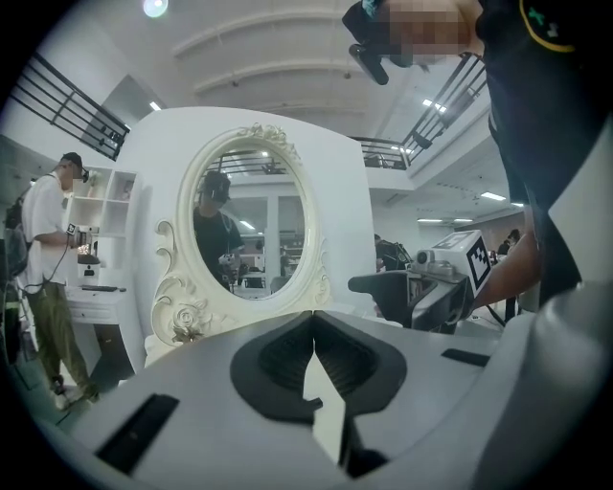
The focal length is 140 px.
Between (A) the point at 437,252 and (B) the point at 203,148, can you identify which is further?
(B) the point at 203,148

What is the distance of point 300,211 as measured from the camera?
0.658 m

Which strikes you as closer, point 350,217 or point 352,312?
point 352,312

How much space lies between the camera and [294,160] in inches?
22.67

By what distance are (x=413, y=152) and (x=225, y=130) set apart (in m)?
4.055

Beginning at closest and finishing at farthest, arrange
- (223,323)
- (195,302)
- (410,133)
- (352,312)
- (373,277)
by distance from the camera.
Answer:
(373,277), (195,302), (223,323), (352,312), (410,133)

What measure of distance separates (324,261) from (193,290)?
1.742 feet

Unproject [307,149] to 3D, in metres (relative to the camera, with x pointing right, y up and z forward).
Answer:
(-0.002, 0.671, 0.934)

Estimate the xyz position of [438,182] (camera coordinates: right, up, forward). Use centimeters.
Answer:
(278.6, 130.3, 234.0)

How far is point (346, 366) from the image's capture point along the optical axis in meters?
0.069

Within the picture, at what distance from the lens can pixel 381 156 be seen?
295.1 cm

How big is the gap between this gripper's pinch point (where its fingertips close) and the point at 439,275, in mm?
169

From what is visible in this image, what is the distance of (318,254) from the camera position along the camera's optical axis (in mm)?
633

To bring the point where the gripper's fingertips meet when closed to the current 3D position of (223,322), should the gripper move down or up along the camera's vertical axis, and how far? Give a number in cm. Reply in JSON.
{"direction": "down", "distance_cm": 16.8}

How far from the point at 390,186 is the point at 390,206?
3.889 ft

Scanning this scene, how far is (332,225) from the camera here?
857 millimetres

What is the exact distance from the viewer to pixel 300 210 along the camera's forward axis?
660 mm

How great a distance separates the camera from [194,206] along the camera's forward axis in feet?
1.001

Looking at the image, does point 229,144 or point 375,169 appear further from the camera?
point 375,169

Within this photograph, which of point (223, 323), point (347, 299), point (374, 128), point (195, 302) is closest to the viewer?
point (195, 302)

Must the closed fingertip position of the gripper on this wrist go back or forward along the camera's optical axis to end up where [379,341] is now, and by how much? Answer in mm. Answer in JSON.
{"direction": "back", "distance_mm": 56}

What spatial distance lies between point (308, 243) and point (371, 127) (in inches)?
192.92

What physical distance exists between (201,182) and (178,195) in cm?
7.6

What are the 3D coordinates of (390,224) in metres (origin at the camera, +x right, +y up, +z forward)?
(2.210, 0.498, 3.571)

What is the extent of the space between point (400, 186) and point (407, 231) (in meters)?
1.497

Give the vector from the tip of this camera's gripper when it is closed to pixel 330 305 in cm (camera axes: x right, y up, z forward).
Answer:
(10.3, -25.4, 55.7)

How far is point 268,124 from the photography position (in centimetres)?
45.6
